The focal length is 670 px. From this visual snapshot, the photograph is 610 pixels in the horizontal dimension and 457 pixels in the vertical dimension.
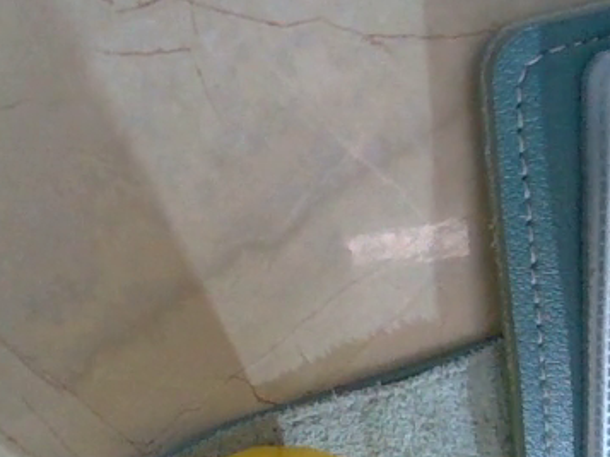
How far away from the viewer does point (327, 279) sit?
84 millimetres

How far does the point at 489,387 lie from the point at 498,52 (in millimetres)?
46

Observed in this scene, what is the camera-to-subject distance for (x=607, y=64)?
0.243ft

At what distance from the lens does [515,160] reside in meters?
0.08

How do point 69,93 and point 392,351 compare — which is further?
point 392,351

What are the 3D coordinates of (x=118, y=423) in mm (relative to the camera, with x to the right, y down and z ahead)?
(-24, 25, 86)

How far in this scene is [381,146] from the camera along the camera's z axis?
7.9 centimetres

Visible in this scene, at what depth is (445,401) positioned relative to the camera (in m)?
0.09

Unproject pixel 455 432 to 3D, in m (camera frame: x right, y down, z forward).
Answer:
(0.021, 0.029, 0.097)

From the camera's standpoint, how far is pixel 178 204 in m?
0.08

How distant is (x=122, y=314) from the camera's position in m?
0.08

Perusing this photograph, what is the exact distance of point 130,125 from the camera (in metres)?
0.07

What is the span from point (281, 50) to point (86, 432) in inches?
2.11

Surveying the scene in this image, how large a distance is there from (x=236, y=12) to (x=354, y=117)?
18 millimetres

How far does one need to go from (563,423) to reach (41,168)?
75 millimetres

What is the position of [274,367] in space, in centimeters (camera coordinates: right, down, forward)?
(-0.4, 1.8, 8.8)

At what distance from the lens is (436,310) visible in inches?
3.54

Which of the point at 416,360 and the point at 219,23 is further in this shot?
the point at 416,360
